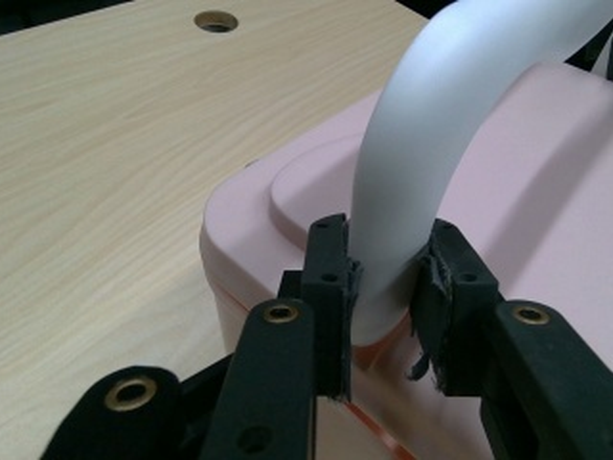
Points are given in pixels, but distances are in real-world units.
**Question:** What's the length of the vector from the spot at pixel (142, 131) to the spot at pixel (90, 158)?
**Answer:** 4.9 cm

**Question:** Give me the range from the camera to the spot at pixel (2, 292).
**Answer:** 27.5 cm

**Question:** Looking at this photo, is the spot at pixel (90, 158) farther from the camera than the spot at pixel (387, 173)?
**Answer:** yes

**Question:** Tell which is farther away: the spot at pixel (328, 355) or the spot at pixel (142, 131).
**Answer:** the spot at pixel (142, 131)

**Question:** Please give distance of the spot at pixel (301, 106) from the spot at pixel (50, 110).
**Answer:** 21.9 cm

**Question:** how far away is the spot at pixel (301, 106) from the camera in this shot
**Answer:** 41.9 cm

**Question:** distance from camera to the spot at pixel (50, 110)?
**Answer:** 37.6 cm

